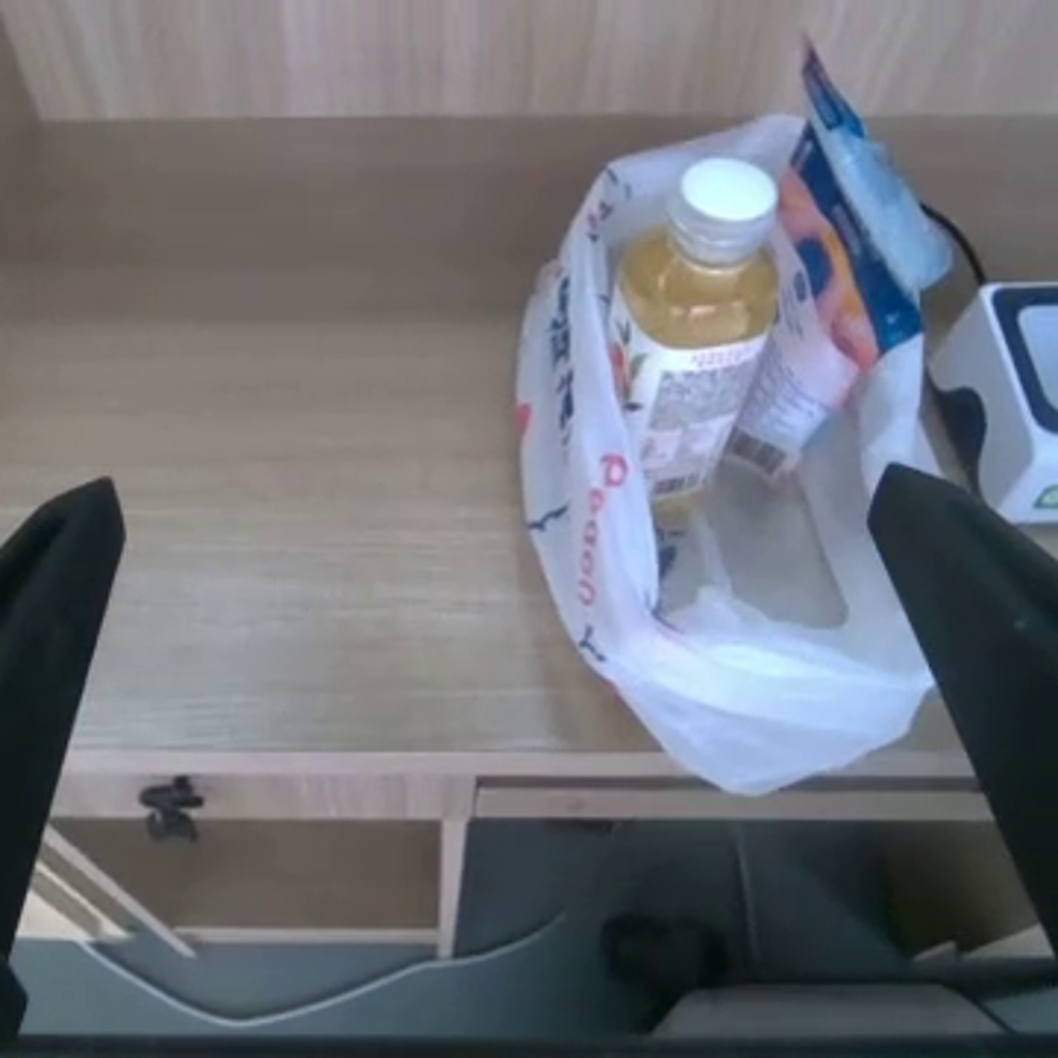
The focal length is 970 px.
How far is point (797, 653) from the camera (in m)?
0.340
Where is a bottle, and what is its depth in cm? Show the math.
Location: (700, 295)
Opposite edges: (612, 310), (757, 366)
Span in pixels = sqrt((757 - 612)^2 + (366 - 310)^2) = 155 px
Real span ≈ 6.3 cm
Distance from the camera = focal length * real span / span in pixels = 970 * 6.3 / 155 = 39.4 cm
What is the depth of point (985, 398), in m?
0.469
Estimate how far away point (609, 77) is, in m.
0.632
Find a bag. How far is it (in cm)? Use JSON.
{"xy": [750, 648], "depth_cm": 33.7}
